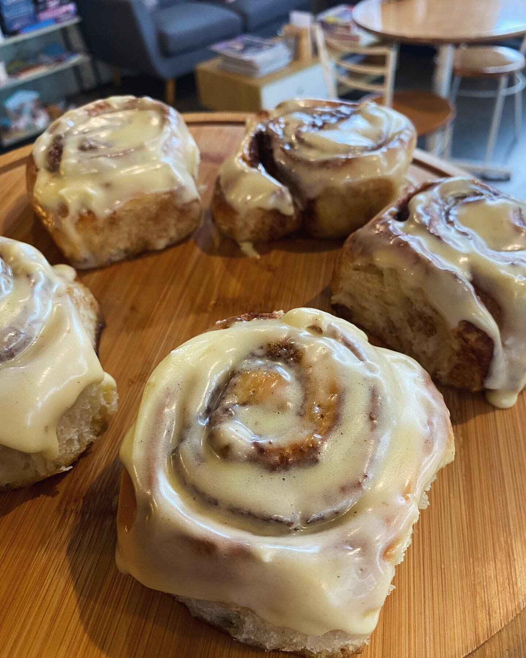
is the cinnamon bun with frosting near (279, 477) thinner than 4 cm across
no

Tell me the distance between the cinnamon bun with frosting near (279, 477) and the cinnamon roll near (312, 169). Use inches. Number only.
5.4

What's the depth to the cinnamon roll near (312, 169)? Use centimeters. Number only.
32.8

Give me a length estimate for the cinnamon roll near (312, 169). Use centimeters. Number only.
9.1

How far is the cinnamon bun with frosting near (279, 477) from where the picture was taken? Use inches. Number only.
9.9

